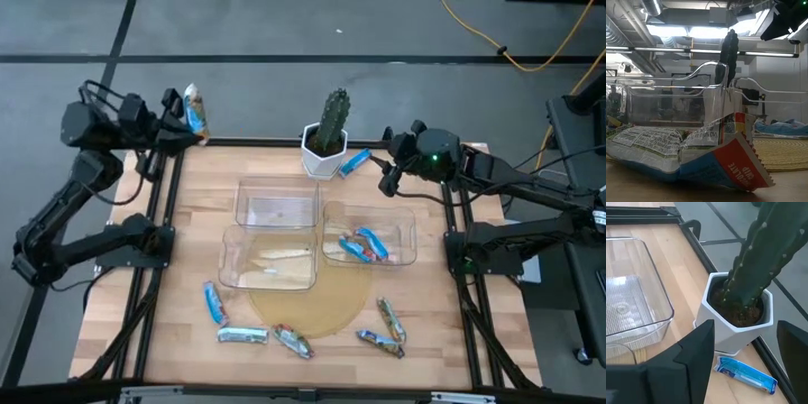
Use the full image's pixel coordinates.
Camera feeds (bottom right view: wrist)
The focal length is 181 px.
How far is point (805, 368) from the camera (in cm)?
7.3
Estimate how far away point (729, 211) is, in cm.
280.8
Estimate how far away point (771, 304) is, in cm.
34.6
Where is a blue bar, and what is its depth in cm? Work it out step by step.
Location: (744, 373)
Endpoints: (717, 361), (775, 386)
Apparent span = √((775 - 717)² + (386 - 361)²) = 63 px
Physical span ≈ 13.1 cm
Depth = focal length × physical span / apparent span = 181 × 13.1 / 63 = 37.6 cm
